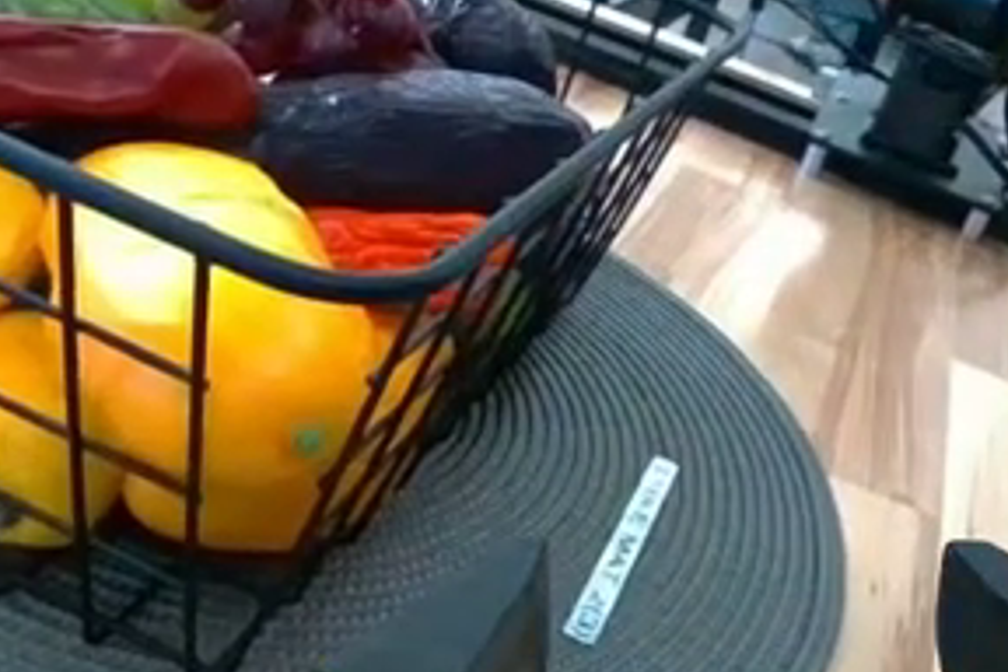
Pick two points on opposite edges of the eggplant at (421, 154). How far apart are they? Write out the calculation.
True size ≈ 3.7 cm
Edges: (421, 71), (421, 208)
Apparent size = 208 - 71 = 137 px
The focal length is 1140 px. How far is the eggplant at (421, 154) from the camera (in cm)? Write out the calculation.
Distance = focal length · true size / apparent size = 1140 · 3.7 / 137 = 30.8 cm
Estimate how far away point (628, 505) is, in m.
0.356
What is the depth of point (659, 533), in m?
0.349
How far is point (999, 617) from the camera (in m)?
0.090
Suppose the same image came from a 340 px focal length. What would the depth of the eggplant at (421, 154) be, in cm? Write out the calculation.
Distance = focal length · true size / apparent size = 340 · 3.7 / 137 = 9.2 cm
